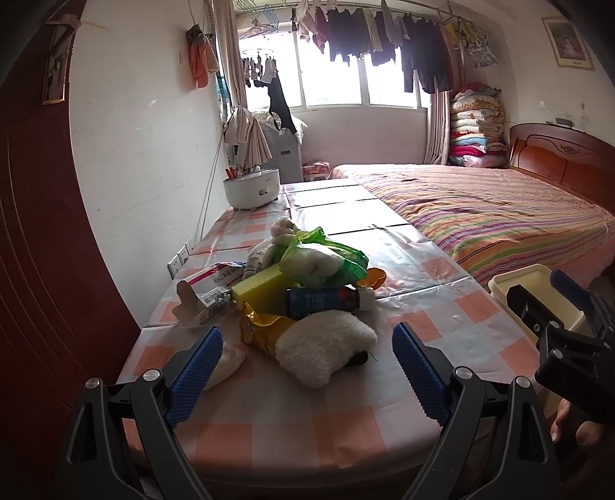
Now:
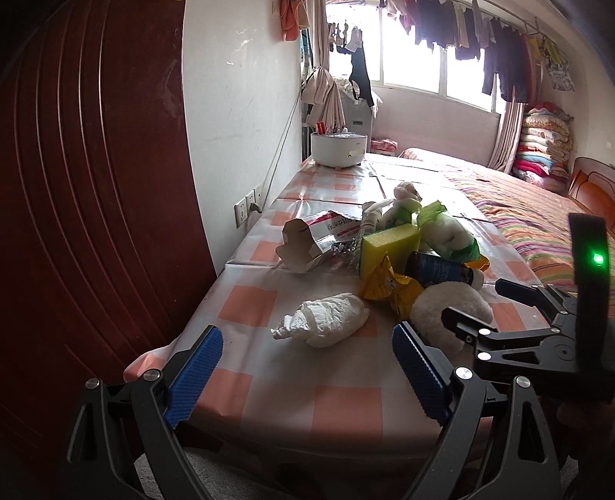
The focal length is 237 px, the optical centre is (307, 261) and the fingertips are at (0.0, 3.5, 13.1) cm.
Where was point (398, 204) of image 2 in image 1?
[274, 242]
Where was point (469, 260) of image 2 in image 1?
[352, 281]
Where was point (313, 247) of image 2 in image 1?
[198, 303]
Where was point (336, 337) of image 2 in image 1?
[207, 383]
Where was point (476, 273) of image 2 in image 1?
[363, 292]
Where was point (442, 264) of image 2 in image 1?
[315, 294]
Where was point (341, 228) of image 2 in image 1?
[231, 277]
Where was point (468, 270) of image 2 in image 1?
[354, 291]
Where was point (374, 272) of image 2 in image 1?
[242, 318]
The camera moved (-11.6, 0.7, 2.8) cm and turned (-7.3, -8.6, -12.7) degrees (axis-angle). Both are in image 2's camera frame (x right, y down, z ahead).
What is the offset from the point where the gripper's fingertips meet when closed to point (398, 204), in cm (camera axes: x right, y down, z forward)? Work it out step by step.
In image 1: (274, 242)
Lens distortion: too large to triangulate
Depth: about 32.2 cm
Right of the camera: about 13.3 cm
Down from the camera: about -8.3 cm
Offset = (right, down, depth) - fingertips = (13.3, -8.3, 32.2) - (0.0, 3.5, 13.1) = (13.3, -11.8, 19.1) cm
Between the fingers? no
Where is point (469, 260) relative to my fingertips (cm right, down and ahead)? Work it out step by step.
In image 1: (352, 281)
Lens distortion: too large to triangulate
Depth: about 25.2 cm
Right of the camera: about 20.9 cm
Down from the camera: about 0.0 cm
Offset = (right, down, depth) - fingertips = (20.9, 0.0, 25.2) - (0.0, 3.5, 13.1) = (20.9, -3.5, 12.1) cm
Between the fingers? no
